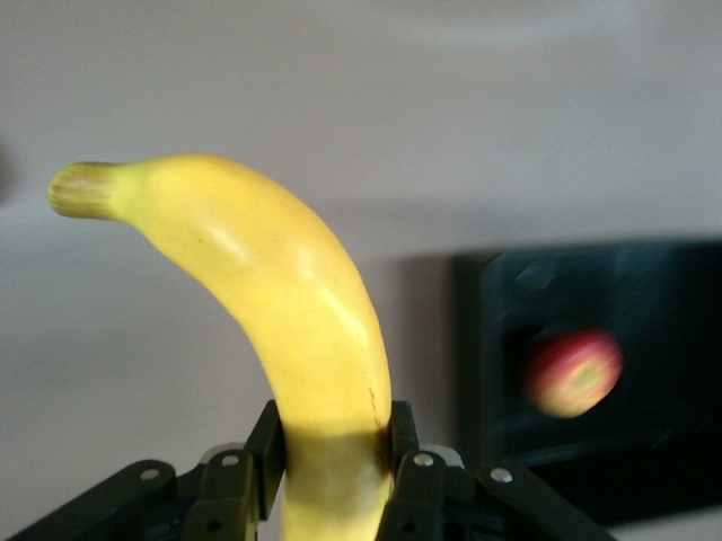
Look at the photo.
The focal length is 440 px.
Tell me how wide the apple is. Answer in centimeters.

6.7

